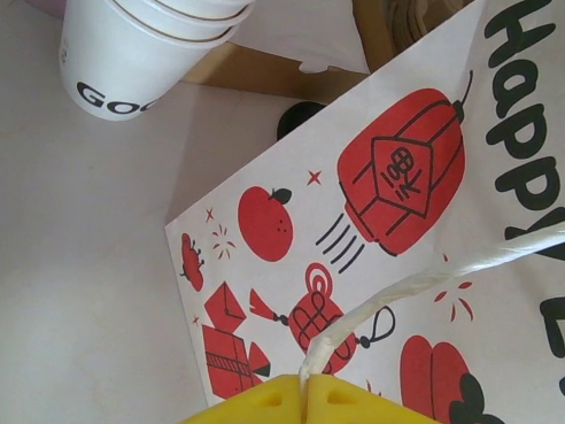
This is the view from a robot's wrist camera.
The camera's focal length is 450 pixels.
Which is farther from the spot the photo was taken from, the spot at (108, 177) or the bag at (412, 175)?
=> The spot at (108, 177)
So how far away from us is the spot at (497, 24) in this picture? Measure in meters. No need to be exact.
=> About 0.15 meters
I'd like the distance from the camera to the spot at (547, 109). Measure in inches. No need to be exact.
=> About 5 inches
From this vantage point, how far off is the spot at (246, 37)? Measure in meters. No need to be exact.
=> About 0.36 meters
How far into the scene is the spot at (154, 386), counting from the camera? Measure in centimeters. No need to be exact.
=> About 27 centimeters
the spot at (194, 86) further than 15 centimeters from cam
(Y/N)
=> Y
